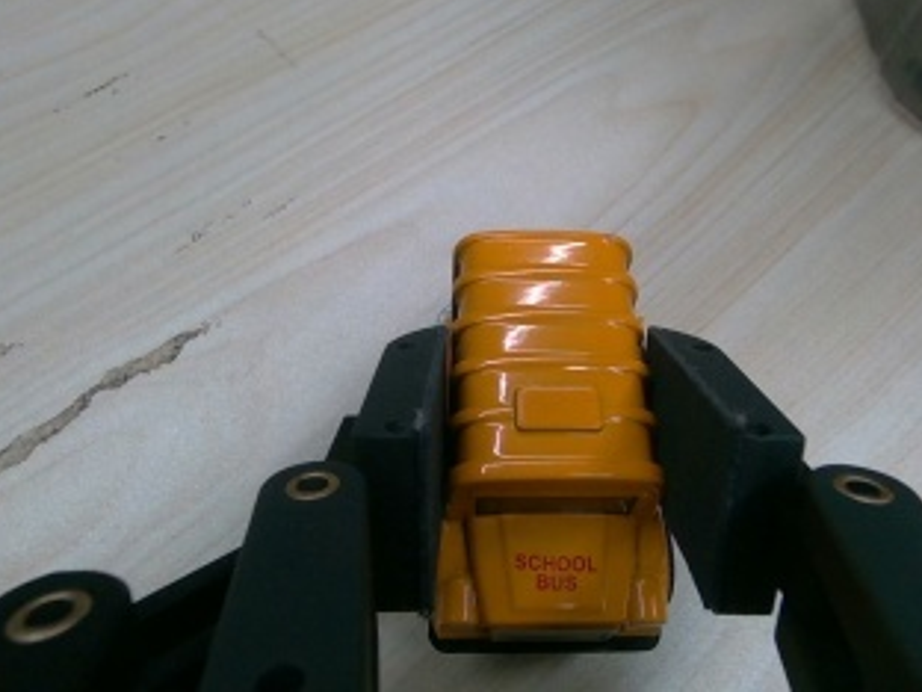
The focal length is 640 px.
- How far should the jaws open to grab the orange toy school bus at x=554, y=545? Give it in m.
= 0.028
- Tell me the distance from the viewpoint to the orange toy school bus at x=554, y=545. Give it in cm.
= 8.8
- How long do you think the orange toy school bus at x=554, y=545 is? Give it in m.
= 0.068
